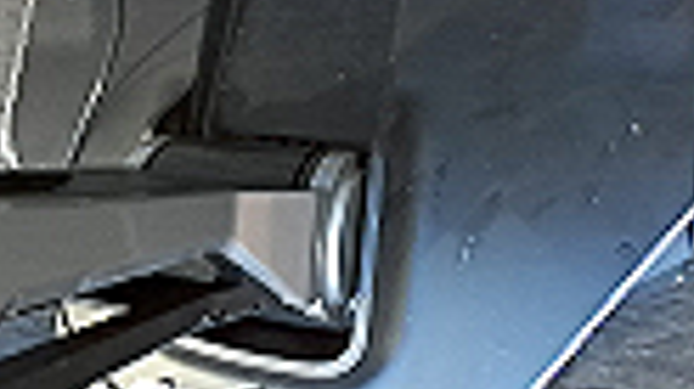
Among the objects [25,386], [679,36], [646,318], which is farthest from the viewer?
[646,318]

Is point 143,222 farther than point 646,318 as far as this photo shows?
No

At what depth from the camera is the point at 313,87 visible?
47.4cm

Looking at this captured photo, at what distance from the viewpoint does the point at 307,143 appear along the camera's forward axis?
467 mm

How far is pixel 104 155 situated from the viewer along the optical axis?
502mm

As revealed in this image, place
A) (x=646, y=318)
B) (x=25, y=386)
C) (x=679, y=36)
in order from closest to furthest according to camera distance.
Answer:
(x=25, y=386) → (x=679, y=36) → (x=646, y=318)

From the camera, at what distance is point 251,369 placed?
0.424m

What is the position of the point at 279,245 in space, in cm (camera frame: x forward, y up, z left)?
(29.4, -3.0, 4.0)

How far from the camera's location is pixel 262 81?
19.28 inches

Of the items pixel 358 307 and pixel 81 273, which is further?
pixel 358 307

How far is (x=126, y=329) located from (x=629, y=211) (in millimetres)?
345

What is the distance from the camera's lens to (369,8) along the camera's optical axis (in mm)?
471

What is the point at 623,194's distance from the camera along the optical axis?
0.369 m

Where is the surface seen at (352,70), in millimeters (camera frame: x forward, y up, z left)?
(466, 119, -6)

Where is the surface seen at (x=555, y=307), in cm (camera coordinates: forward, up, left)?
(37.7, -8.6, -15.9)

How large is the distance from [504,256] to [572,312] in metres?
0.063

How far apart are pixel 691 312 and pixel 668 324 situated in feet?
0.097

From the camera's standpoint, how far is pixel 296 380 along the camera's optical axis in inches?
16.43

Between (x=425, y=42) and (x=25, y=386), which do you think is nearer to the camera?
(x=25, y=386)

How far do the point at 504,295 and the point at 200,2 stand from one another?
15.57 inches

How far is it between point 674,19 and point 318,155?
11.29 inches

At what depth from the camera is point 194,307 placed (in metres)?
0.258

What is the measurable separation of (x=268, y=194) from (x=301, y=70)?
9.16 inches
